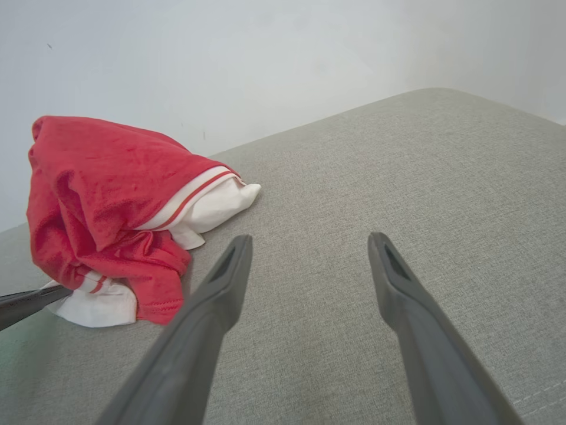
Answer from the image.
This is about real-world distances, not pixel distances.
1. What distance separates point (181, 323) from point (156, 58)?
Around 26.2 in, point to point.
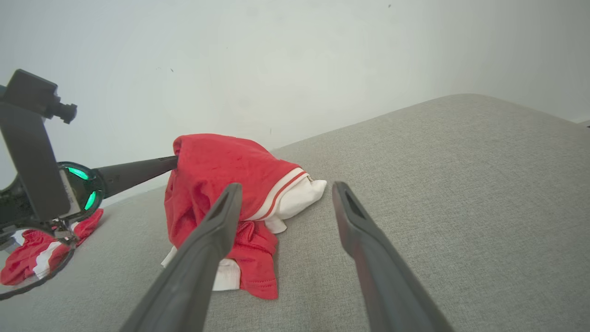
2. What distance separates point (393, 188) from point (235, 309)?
Around 8.8 in, point to point.
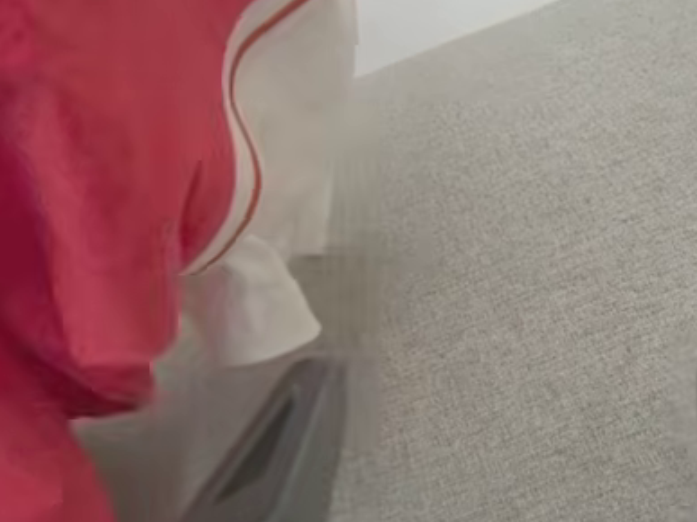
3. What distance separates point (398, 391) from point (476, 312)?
Around 1.4 in, point to point.
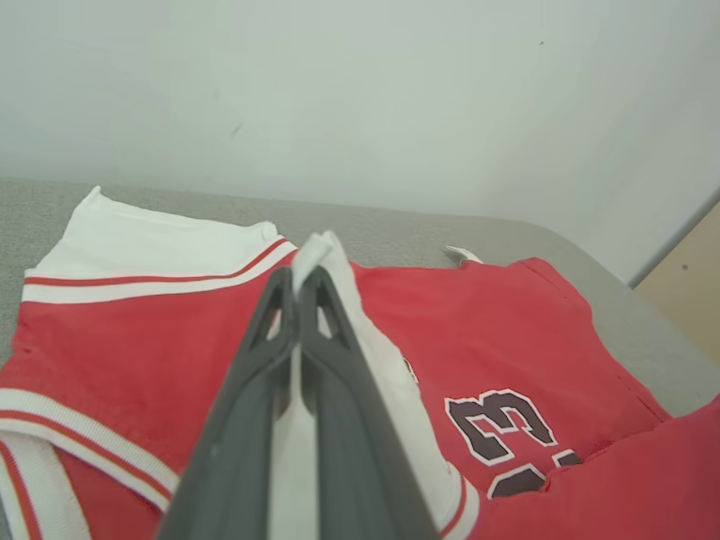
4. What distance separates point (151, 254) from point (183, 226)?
Around 1.7 in, point to point.
